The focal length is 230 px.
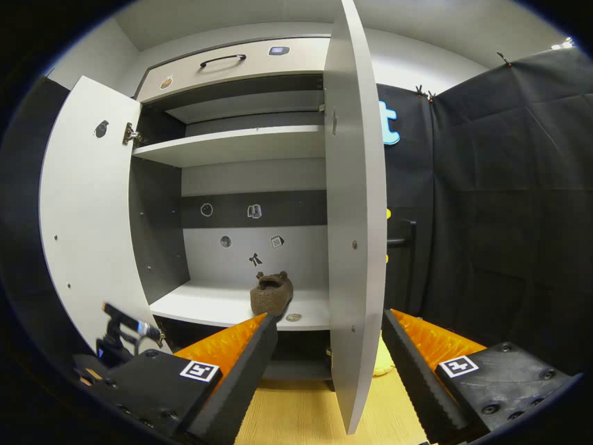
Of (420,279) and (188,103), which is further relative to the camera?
(420,279)

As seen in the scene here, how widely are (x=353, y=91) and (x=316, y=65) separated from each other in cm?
32.5

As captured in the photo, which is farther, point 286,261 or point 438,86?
point 438,86

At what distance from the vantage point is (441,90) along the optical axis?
974 mm

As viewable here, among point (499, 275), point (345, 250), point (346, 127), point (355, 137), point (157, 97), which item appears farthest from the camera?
point (499, 275)

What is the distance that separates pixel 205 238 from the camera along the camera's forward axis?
721mm

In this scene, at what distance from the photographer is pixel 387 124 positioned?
988mm

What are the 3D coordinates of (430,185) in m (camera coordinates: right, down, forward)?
(0.705, -0.225, 1.017)

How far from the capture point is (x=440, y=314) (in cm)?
93.6

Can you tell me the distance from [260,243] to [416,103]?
1.21 metres

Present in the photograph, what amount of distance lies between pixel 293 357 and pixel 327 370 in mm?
114

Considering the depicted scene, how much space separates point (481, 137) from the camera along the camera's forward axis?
65.6cm

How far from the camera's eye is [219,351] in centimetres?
9.5

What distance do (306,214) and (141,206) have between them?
49.4 cm

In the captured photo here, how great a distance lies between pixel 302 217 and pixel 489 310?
3.007 feet

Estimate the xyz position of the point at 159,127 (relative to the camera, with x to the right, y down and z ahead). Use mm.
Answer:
(-403, -297, 500)

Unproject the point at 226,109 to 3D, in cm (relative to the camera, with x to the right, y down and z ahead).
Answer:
(-21.8, -37.4, 56.1)

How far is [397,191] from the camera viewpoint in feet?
3.33

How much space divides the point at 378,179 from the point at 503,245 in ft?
2.90

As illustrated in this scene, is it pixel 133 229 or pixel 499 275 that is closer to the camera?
pixel 133 229

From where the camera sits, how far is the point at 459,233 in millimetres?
852

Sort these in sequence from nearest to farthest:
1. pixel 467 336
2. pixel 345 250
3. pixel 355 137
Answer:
pixel 355 137, pixel 345 250, pixel 467 336

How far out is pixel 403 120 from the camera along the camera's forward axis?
99.2 cm
